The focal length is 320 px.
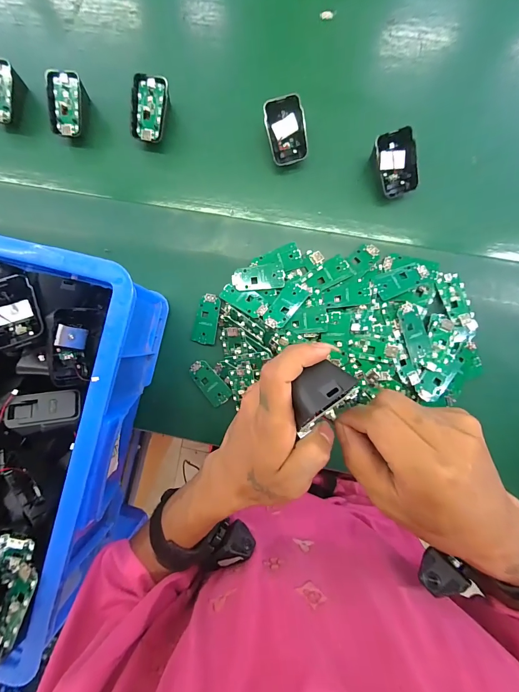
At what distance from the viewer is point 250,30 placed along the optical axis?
415 millimetres

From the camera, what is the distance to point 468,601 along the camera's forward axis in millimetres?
326

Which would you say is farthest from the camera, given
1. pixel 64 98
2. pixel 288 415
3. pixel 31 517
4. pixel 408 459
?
pixel 64 98

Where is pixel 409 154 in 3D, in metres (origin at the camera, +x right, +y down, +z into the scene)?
(0.174, -0.224, 0.389)

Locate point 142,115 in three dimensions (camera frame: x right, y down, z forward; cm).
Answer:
(-14.9, -29.0, 39.6)

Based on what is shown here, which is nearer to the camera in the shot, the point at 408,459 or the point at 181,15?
the point at 408,459

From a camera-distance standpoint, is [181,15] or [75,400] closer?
[75,400]

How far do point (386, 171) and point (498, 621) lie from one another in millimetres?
463

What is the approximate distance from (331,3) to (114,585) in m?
0.717

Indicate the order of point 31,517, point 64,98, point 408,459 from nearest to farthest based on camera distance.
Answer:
point 408,459
point 31,517
point 64,98

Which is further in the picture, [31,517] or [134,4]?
[134,4]

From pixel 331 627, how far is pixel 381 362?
24.8 cm

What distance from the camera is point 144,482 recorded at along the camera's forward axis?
928 mm

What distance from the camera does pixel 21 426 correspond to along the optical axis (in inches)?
10.91

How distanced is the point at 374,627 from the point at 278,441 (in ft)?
0.520

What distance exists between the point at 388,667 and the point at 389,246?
38.9cm

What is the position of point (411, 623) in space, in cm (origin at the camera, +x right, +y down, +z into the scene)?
(11.1, 20.5, 24.4)

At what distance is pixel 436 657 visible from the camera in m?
0.222

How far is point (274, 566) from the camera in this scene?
299 millimetres

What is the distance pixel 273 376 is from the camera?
7.76 inches

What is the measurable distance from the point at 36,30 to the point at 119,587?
69.7 centimetres

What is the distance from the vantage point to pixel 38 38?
0.422m

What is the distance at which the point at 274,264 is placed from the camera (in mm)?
403
